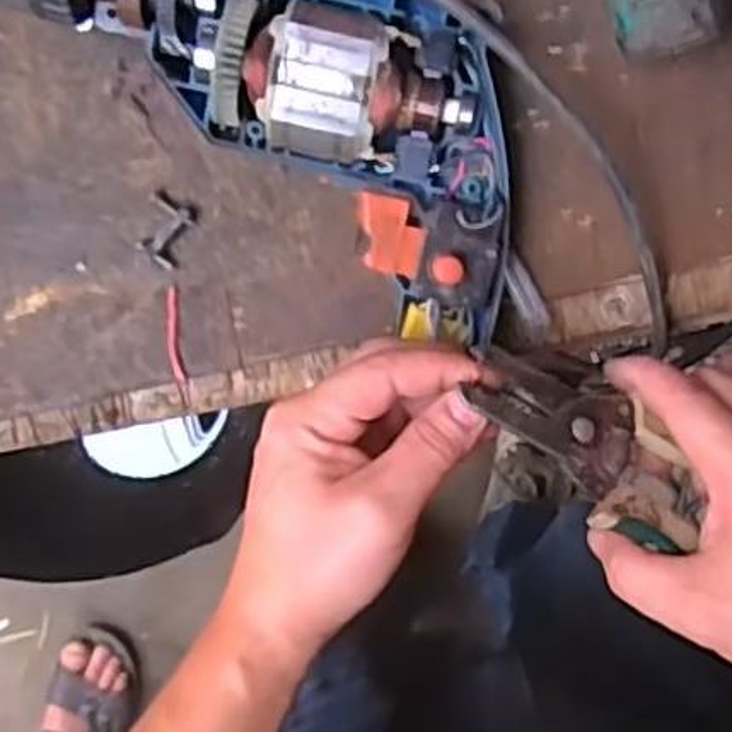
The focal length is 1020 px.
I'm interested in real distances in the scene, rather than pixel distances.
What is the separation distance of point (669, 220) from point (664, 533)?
0.154 m

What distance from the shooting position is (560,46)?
0.448 m

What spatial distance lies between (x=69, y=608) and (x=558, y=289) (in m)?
1.048

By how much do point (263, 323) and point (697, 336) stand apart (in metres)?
0.205

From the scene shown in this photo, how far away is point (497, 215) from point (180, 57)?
144mm

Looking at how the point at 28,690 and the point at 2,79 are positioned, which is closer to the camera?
the point at 2,79

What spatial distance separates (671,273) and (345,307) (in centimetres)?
15.1

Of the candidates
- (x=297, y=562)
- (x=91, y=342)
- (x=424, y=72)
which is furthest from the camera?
(x=91, y=342)

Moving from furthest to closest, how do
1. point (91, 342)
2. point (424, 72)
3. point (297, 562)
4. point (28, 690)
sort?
point (28, 690) > point (91, 342) > point (424, 72) > point (297, 562)

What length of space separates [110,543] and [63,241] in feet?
1.172

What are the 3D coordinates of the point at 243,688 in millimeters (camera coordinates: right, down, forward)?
(-42, 114, 369)

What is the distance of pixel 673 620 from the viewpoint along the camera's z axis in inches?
14.42

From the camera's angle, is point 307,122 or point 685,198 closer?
point 307,122

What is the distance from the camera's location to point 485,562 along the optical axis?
1.072m

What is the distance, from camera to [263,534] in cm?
38.4

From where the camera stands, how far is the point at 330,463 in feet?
1.243

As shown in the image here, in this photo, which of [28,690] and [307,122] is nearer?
[307,122]

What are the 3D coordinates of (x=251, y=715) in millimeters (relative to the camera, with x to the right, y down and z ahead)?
(-39, 124, 369)

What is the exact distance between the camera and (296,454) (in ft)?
1.238

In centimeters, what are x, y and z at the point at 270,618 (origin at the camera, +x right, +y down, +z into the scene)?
(-3.3, 9.1, 37.6)

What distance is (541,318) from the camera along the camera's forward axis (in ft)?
1.504

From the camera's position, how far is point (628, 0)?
16.03 inches

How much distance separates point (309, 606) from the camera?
37.7 cm
